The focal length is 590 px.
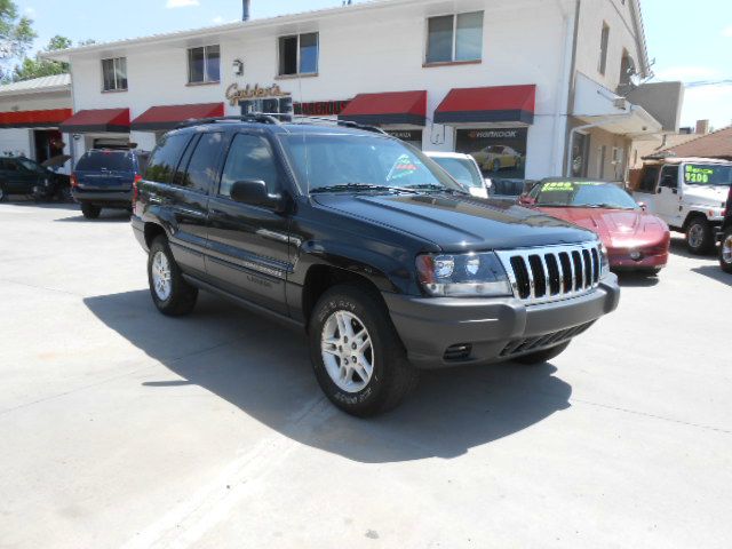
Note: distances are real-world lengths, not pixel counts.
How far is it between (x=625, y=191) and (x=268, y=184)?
24.5ft

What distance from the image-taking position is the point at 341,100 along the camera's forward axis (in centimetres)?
1847

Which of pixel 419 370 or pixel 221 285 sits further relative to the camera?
pixel 221 285

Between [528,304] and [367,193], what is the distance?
1.39 meters

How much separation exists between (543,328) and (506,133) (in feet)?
45.5

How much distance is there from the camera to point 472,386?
4227 millimetres

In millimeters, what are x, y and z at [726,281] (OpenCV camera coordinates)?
(5321, 110, 8742)

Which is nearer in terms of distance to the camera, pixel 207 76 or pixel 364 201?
pixel 364 201

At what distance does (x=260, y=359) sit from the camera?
469 cm

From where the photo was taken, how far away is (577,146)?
17.2 meters

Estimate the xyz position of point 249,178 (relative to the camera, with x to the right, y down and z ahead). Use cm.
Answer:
(-87, -72, 445)

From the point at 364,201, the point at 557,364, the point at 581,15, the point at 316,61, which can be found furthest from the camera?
the point at 316,61

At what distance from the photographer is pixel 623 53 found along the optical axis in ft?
77.8

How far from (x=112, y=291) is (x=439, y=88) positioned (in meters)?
12.2

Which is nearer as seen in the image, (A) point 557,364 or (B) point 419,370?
(B) point 419,370

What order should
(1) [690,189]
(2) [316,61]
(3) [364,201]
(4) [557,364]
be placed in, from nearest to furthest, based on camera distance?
1. (3) [364,201]
2. (4) [557,364]
3. (1) [690,189]
4. (2) [316,61]

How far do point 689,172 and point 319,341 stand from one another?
11551mm

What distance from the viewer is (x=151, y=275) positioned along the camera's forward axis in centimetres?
603

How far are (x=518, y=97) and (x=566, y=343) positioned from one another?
12026 millimetres

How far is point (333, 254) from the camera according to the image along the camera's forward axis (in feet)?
11.7

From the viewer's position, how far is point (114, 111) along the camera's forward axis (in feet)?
77.9

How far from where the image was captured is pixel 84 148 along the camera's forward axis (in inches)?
1035

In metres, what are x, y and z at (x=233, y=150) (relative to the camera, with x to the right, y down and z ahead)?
(-1.05, -0.99, 4.73)
